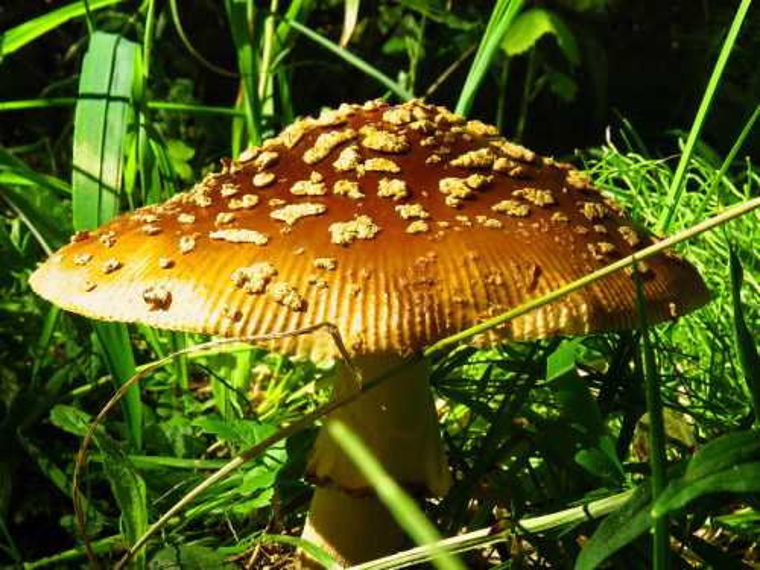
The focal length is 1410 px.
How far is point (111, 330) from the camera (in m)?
0.297
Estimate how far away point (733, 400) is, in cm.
31.6
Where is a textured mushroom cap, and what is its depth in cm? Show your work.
Pixel: (368, 239)
Edge pixels: (31, 280), (683, 262)
Apparent size = sqrt((683 - 31)^2 + (280 - 262)^2) = 652 px
Real size: about 11.4 cm
Distance = focal length * real size / apparent size = 1410 * 11.4 / 652 = 24.7 cm
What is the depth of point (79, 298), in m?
0.248
